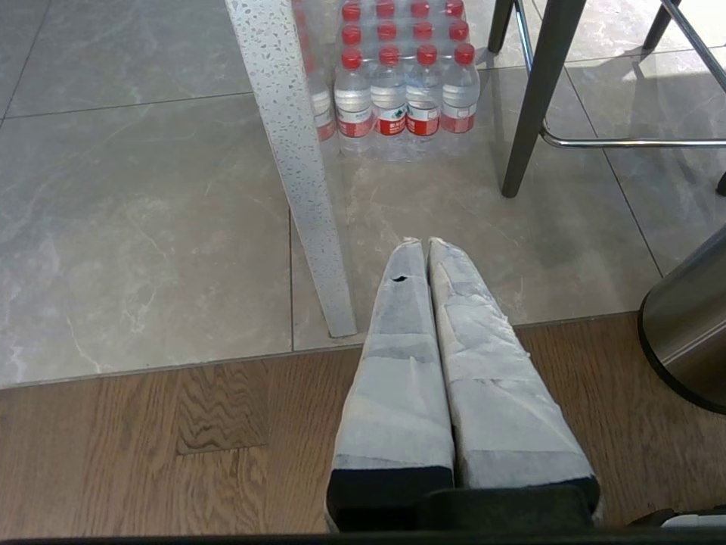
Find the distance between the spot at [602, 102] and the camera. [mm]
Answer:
1006 mm.
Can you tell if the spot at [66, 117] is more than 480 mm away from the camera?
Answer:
Yes.
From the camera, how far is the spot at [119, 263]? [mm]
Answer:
863 mm.
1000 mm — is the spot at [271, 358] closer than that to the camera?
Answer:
Yes.
